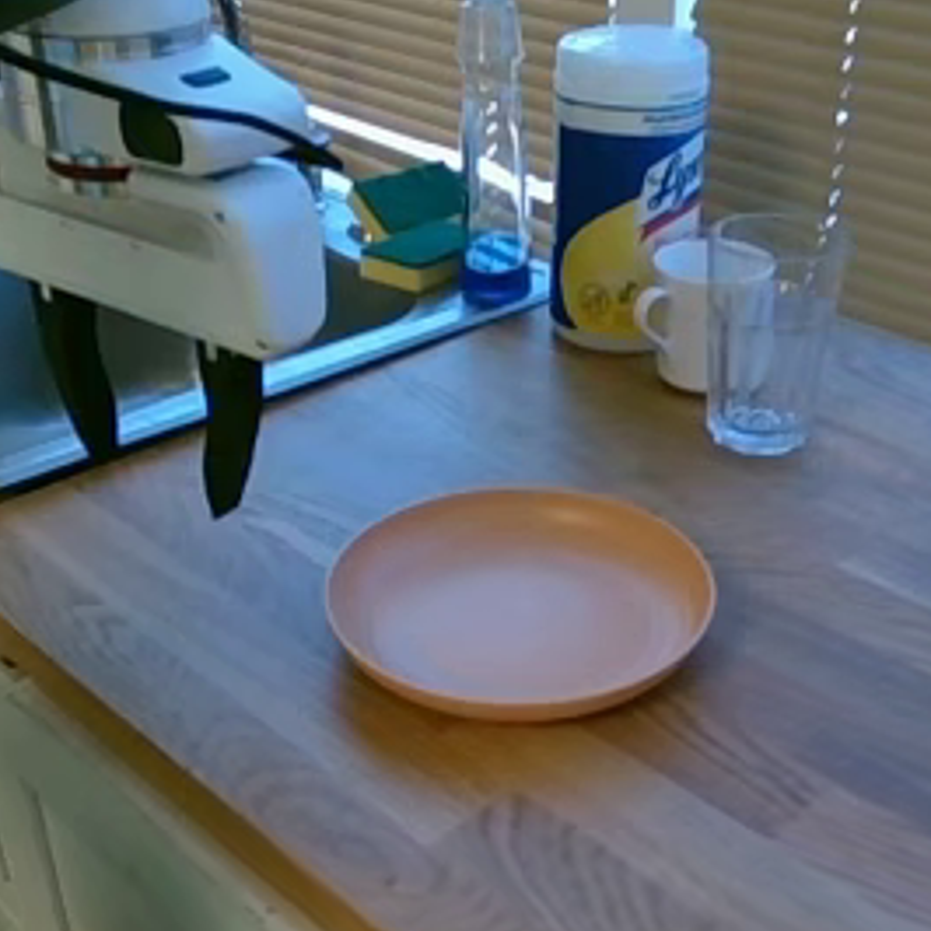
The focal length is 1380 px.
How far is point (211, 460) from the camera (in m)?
0.635
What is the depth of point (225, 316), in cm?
57.5
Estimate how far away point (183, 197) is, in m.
0.549
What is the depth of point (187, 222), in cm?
56.8
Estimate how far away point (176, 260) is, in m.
0.578
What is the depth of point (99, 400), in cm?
68.2
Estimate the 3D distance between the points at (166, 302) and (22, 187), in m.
0.095
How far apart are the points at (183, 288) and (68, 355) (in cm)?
11.1
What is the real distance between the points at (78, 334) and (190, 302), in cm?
10.2
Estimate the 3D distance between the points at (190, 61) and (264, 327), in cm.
10.8
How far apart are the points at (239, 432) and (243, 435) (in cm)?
0.4
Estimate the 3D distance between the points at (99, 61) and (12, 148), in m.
0.098
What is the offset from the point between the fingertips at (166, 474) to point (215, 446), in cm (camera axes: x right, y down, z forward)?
3.5, -1.0, -5.1
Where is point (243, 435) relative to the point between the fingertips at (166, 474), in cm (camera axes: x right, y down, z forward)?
4.6, -1.5, -4.3
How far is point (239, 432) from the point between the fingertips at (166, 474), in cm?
6.7
